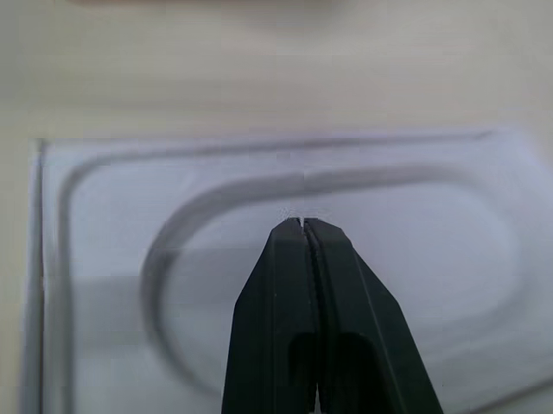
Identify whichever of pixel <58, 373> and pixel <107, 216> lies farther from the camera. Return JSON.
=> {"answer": "pixel <107, 216>"}
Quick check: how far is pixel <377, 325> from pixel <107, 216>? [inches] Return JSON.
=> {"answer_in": 3.1}
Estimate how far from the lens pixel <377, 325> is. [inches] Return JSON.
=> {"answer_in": 2.4}
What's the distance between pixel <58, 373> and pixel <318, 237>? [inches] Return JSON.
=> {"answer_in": 2.7}
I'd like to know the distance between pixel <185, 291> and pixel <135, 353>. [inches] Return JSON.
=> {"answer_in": 0.8}
